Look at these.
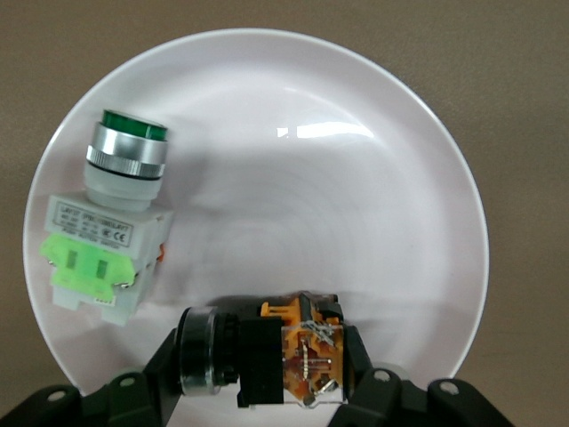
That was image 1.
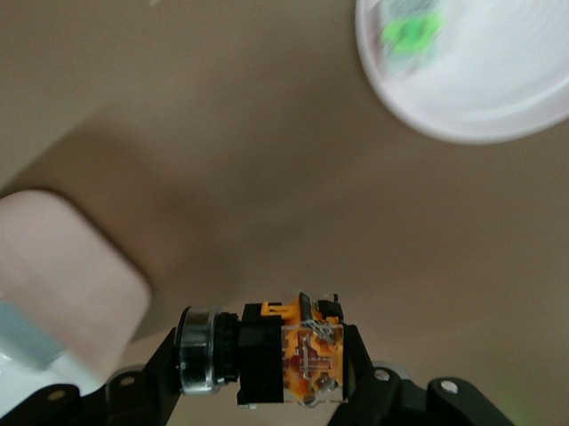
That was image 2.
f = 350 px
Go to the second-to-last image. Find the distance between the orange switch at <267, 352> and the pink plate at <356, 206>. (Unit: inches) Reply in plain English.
Roughly 2.7 in in a straight line.
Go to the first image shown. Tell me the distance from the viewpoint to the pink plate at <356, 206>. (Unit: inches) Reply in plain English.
The depth is 5.7 in.
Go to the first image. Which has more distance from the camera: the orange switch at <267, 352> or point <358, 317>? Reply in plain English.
Point <358, 317> is further away.
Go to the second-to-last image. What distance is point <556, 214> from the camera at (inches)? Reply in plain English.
Roughly 5.8 in.
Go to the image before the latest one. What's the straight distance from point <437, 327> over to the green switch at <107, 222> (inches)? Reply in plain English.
Approximately 5.5 in.
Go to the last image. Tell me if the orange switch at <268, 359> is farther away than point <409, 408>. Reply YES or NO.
YES
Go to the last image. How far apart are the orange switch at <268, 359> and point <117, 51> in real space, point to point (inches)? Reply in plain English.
11.1 in or so.
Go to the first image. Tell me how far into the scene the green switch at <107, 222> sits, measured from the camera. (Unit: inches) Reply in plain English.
4.8 in, roughly.
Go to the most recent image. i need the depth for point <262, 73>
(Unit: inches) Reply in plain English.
10.9 in.
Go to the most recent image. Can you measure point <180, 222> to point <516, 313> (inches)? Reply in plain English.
My estimate is 14.5 in.
